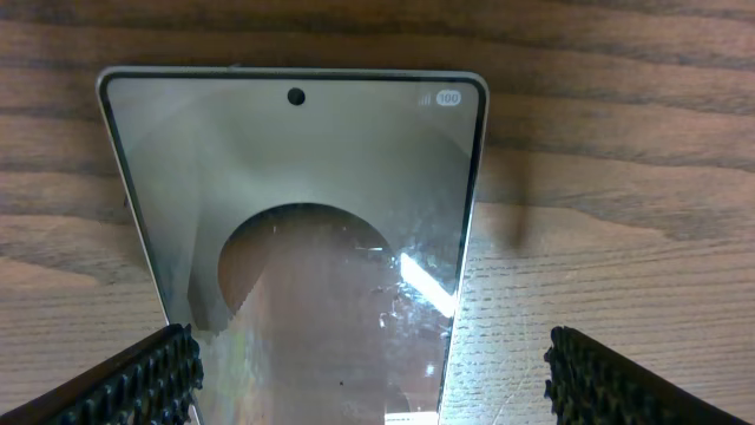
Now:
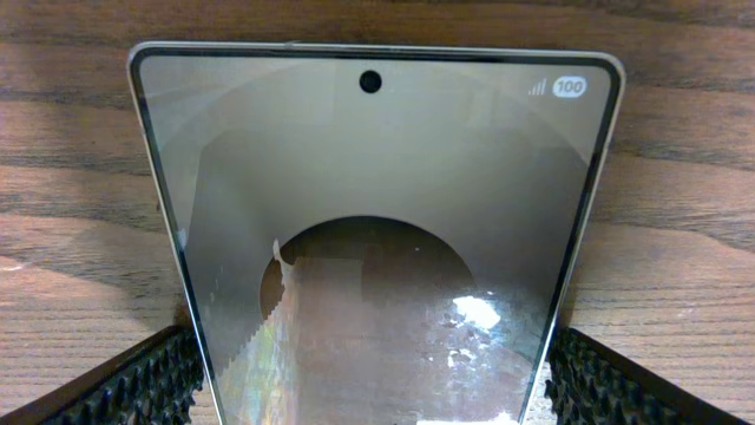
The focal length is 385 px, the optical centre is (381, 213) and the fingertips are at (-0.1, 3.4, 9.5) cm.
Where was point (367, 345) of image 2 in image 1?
[313, 314]
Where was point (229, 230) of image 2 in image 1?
[187, 220]
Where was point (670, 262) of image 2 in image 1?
[555, 234]
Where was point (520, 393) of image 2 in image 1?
[442, 347]
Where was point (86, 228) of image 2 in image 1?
[60, 223]
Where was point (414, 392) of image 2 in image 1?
[355, 353]
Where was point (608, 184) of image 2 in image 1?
[499, 172]
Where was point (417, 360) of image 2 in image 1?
[354, 324]
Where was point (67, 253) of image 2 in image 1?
[42, 246]
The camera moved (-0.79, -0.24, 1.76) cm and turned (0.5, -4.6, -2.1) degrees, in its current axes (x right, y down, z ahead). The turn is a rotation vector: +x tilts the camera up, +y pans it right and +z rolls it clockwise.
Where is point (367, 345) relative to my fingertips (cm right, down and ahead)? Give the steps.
In image 1: (313, 314)
Lens distortion: small
Without the rotation = (313, 314) rotated by (-0.5, 4.6, 2.1) degrees = (341, 314)
Parallax in y = 314 − 345 = -31 px
Pixels from centre = 314 − 213 = 101 px
Depth = (focal length × move down − pixels from centre × move ahead) ÷ parallax = (385 × (-0.24) − 101 × 1.76) ÷ (-31) = (-92.4 − 177.76) ÷ (-31) = -270.16 ÷ (-31) = 8.7 cm
Right of the camera = (x − centre x) × depth ÷ focal length = (367 − 381) × 8.7 ÷ 385 = -0.3 cm
Down from the camera = (y − centre y) × depth ÷ focal length = (345 − 213) × 8.7 ÷ 385 = 3.0 cm
Offset = (right, down, depth) − fingertips = (-0.3, 3.0, 8.7) − (-0.1, 3.4, 9.5) = (-0.2, -0.4, -0.8) cm
Between the fingers? yes
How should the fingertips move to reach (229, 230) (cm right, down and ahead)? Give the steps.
In image 1: (187, 220)
Lens distortion: small
Without the rotation = (187, 220) rotated by (-0.5, 4.6, 2.1) degrees = (224, 217)
Parallax in y = 217 − 230 = -13 px
Pixels from centre = 217 − 213 = 4 px
Depth = (focal length × move down − pixels from centre × move ahead) ÷ parallax = (385 × (-0.24) − 4 × 1.76) ÷ (-13) = (-92.4 − 7.04) ÷ (-13) = -99.44 ÷ (-13) = 7.6 cm
Right of the camera = (x − centre x) × depth ÷ focal length = (229 − 381) × 7.6 ÷ 385 = -3.0 cm
Down from the camera = (y − centre y) × depth ÷ focal length = (230 − 213) × 7.6 ÷ 385 = 0.3 cm
Offset = (right, down, depth) − fingertips = (-3.0, 0.3, 7.6) − (-0.1, 3.4, 9.5) = (-2.9, -3.1, -1.9) cm
Between the fingers? no
